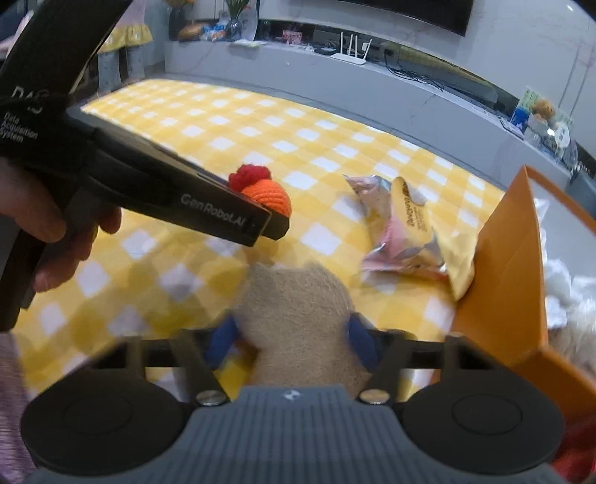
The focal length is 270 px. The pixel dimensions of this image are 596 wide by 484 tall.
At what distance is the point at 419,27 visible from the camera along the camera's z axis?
104.3 cm

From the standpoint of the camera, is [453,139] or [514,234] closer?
[514,234]

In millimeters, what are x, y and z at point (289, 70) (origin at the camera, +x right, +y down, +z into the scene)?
(-32, -1085, 1423)

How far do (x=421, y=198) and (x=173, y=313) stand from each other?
23.2 centimetres

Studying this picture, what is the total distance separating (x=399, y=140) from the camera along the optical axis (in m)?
0.404

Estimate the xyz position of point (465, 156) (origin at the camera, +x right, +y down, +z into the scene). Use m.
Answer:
(0.906, -0.504, 1.226)

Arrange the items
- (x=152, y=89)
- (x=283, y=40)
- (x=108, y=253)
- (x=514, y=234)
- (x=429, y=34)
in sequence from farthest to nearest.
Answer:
1. (x=283, y=40)
2. (x=429, y=34)
3. (x=152, y=89)
4. (x=108, y=253)
5. (x=514, y=234)

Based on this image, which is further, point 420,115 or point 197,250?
point 420,115

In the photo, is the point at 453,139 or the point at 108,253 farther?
the point at 453,139

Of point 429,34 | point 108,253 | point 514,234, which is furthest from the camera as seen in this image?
point 429,34

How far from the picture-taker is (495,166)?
1.149 m

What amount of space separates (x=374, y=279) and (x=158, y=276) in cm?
17.8

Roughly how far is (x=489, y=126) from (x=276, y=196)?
4.688 feet

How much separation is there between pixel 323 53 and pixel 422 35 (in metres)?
0.590

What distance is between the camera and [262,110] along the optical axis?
0.419 meters

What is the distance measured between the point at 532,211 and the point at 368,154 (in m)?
0.248

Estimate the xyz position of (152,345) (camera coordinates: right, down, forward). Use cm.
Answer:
(-4.6, 3.1, 7.9)

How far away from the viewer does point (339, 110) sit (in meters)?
1.439

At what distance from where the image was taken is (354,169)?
33.0 centimetres

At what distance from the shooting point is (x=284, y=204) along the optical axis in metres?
0.195

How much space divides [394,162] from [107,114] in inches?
20.49

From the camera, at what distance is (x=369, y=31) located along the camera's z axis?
1207 mm

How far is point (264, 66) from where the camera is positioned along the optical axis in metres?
1.480
